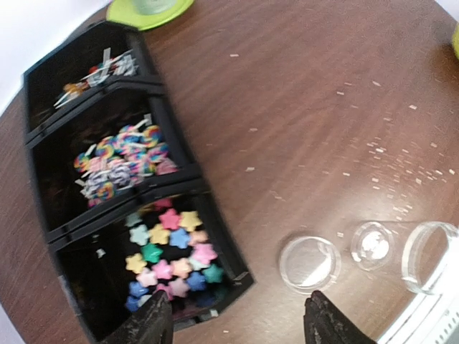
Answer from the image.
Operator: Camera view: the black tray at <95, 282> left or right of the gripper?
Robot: Left.
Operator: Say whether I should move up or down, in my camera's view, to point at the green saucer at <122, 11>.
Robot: Up.
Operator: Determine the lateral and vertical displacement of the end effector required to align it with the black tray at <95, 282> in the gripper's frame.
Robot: 0.161m left and 0.113m down.
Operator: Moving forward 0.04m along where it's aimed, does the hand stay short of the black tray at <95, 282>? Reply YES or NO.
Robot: YES.
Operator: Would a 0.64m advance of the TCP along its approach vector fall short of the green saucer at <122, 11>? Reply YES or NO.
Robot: NO.
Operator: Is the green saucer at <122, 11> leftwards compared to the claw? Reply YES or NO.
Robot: YES.
